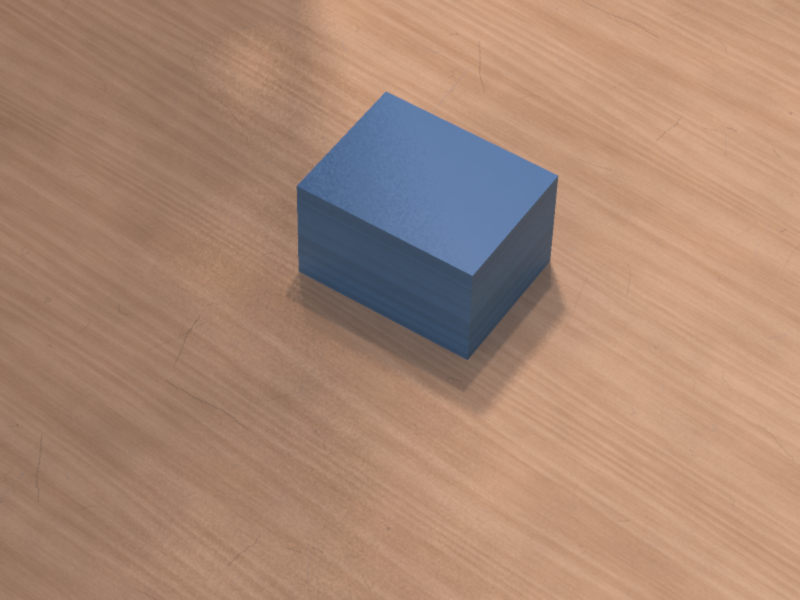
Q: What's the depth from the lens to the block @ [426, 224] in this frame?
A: Approximately 67.7 cm
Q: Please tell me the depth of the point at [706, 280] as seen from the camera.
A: Approximately 71.3 cm
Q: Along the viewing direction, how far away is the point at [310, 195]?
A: Approximately 68.4 cm
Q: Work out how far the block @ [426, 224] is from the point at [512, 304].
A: Approximately 4.3 cm
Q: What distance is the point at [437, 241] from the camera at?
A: Approximately 67.3 cm
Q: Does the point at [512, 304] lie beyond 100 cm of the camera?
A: No
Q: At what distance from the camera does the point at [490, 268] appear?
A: Approximately 67.5 cm
